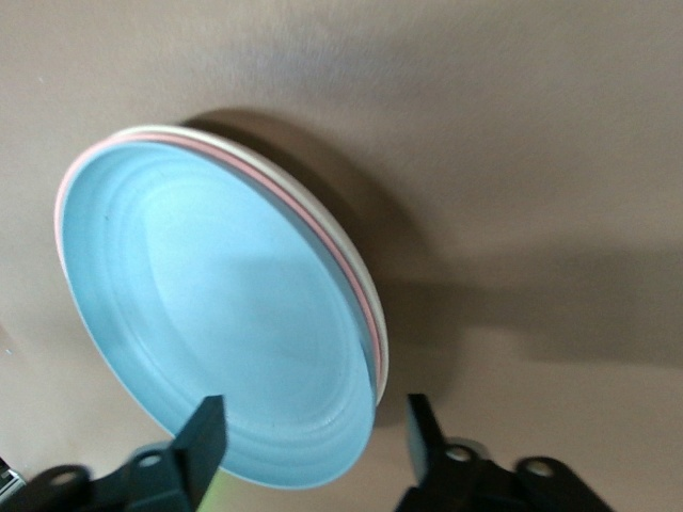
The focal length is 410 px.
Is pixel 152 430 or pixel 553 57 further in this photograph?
pixel 152 430

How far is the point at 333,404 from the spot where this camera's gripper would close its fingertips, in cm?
6.5

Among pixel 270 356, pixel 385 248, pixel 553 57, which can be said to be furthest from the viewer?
pixel 270 356

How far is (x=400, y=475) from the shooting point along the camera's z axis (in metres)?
0.274

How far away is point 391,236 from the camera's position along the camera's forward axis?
186 millimetres

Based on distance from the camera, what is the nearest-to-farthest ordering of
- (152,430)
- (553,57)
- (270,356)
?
1. (553,57)
2. (270,356)
3. (152,430)

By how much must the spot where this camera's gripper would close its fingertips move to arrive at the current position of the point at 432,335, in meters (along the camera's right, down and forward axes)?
(0.054, -0.021, 0.040)

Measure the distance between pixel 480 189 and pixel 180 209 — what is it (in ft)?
0.479

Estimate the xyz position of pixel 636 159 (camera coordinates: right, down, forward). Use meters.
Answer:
(0.094, -0.032, 0.132)

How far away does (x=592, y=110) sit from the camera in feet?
0.429

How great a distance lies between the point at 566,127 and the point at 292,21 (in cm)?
10.7

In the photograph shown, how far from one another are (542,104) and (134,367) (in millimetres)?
280

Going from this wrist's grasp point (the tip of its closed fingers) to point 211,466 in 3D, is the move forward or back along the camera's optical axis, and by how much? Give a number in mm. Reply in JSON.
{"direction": "back", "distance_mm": 26}

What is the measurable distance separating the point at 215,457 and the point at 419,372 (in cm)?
11.7

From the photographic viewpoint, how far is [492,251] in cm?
17.0

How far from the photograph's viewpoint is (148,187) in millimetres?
210

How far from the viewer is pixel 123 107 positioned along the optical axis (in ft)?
0.723

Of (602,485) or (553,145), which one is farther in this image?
(602,485)

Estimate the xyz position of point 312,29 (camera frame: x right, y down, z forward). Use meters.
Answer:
(-0.012, -0.087, 0.156)

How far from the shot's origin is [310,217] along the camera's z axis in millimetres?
164

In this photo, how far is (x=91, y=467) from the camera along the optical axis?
0.512 meters

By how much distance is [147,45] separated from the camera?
19.2cm

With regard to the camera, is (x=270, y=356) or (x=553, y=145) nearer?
(x=553, y=145)

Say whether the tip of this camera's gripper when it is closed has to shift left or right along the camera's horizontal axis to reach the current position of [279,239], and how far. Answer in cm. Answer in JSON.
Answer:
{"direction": "left", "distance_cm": 1.9}

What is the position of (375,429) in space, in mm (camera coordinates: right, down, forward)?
(20, 110, 263)

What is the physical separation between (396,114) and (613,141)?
0.243ft

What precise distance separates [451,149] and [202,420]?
13.0 cm
